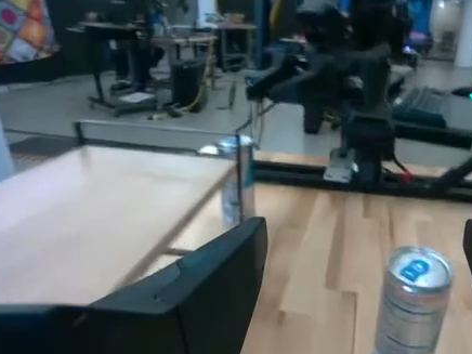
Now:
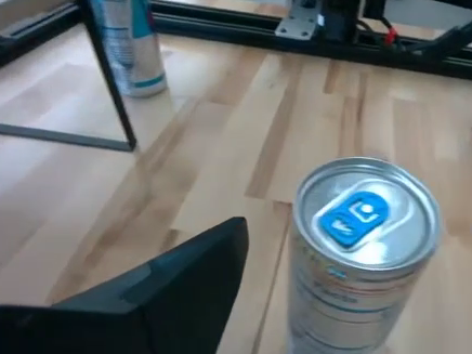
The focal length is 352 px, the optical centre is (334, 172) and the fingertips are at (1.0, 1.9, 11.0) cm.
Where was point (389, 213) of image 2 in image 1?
[429, 267]
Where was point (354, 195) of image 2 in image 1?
[412, 260]
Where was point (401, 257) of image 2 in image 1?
[437, 284]
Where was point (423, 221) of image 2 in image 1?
[445, 270]
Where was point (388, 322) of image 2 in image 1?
[434, 327]
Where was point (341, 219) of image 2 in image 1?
[408, 269]
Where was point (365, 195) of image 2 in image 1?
[417, 260]
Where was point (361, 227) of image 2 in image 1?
[417, 272]
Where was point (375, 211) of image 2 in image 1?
[422, 266]
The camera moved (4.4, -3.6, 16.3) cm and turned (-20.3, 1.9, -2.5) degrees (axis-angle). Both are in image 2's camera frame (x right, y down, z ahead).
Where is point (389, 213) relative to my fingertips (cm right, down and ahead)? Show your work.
Same point in image 1: (429, 267)
Lens distortion: small
With the camera's turn undone = (429, 267) rotated by (20.3, -1.9, 2.5) degrees = (412, 143)
Disparity in y = 143 - 213 = -70 px
Pixels from centre = 143 - 172 = -29 px
Depth = (focal length × move down - pixels from centre × move ahead) / disparity = (352 × (-3.6) - (-29) × 16.3) / (-70) = (-1267.2 - (-472.7)) / (-70) = -794.5 / (-70) = 11.3 cm
Right of the camera = (x - centre x) × depth / focal length = (389 - 334) × 11.3 / 352 = 1.8 cm
Down from the camera = (y - centre y) × depth / focal length = (213 - 172) × 11.3 / 352 = 1.3 cm
From the fingertips = (right, down, depth) - fingertips = (1.8, 1.3, 11.3) - (1.0, 1.9, 11.0) = (0.8, -0.6, 0.3) cm
Between the fingers? maybe
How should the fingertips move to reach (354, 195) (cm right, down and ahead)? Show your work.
Same point in image 1: (412, 260)
Lens distortion: small
With the camera's turn undone = (412, 260) rotated by (20.3, -1.9, 2.5) degrees = (397, 136)
Disparity in y = 136 - 195 = -59 px
Pixels from centre = 136 - 172 = -36 px
Depth = (focal length × move down - pixels from centre × move ahead) / disparity = (352 × (-3.6) - (-36) × 16.3) / (-59) = (-1267.2 - (-586.8)) / (-59) = -680.4 / (-59) = 11.5 cm
Right of the camera = (x - centre x) × depth / focal length = (354 - 334) × 11.5 / 352 = 0.7 cm
Down from the camera = (y - centre y) × depth / focal length = (195 - 172) × 11.5 / 352 = 0.8 cm
From the fingertips = (right, down, depth) - fingertips = (0.7, 0.8, 11.5) - (1.0, 1.9, 11.0) = (-0.3, -1.1, 0.5) cm
Between the fingers? maybe
